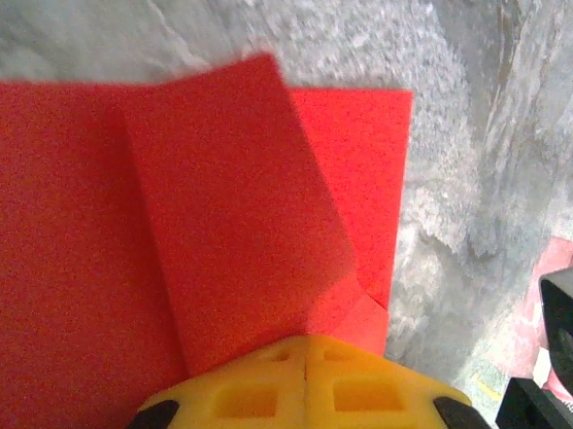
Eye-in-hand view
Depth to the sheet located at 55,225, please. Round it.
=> I'd estimate 5 centimetres.
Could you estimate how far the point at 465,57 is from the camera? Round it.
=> 12 centimetres from the camera.
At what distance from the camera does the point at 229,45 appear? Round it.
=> Around 6 centimetres.
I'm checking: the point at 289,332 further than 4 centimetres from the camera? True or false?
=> True.
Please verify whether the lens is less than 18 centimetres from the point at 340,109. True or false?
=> True.
